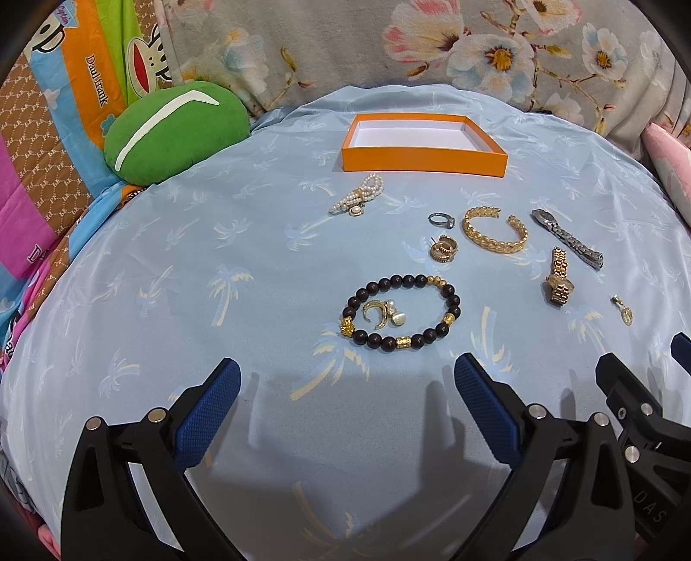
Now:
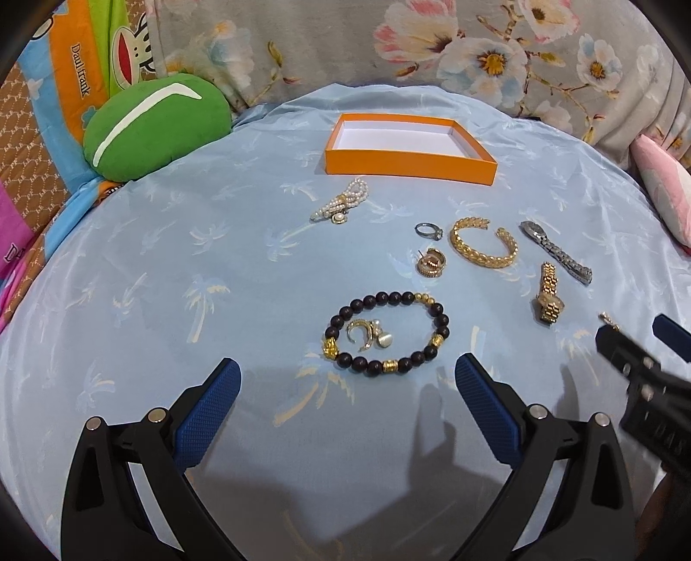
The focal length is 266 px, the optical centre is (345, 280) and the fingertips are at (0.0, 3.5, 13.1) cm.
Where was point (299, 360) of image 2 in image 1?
[316, 338]
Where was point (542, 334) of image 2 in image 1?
[553, 315]
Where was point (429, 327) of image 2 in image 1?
[442, 307]
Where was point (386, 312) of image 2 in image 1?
[400, 293]
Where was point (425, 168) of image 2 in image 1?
[438, 162]
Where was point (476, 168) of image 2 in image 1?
[488, 161]
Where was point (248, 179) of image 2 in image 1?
[267, 178]
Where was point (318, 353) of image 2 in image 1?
[335, 331]
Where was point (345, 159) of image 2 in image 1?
[361, 156]
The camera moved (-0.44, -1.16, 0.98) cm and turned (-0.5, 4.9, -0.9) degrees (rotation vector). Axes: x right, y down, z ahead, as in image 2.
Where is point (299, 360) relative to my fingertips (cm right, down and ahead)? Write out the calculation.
In image 1: (316, 338)
Lens distortion: too large to triangulate
Estimated depth ≈ 13.9 cm
Right of the camera ≈ -2.5 cm
Down from the camera ≈ 4.4 cm
Offset = (right, down, depth) − fingertips = (-2.5, 4.4, 13.9) − (0.0, 3.5, 13.1) = (-2.5, 0.9, 0.8) cm
Between the fingers? maybe
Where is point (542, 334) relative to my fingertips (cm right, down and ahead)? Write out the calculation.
In image 1: (553, 315)
Lens distortion: too large to triangulate
Estimated depth ≈ 13.8 cm
Right of the camera ≈ 13.0 cm
Down from the camera ≈ 3.6 cm
Offset = (right, down, depth) − fingertips = (13.0, 3.6, 13.8) − (0.0, 3.5, 13.1) = (13.0, 0.1, 0.7) cm
Between the fingers? no
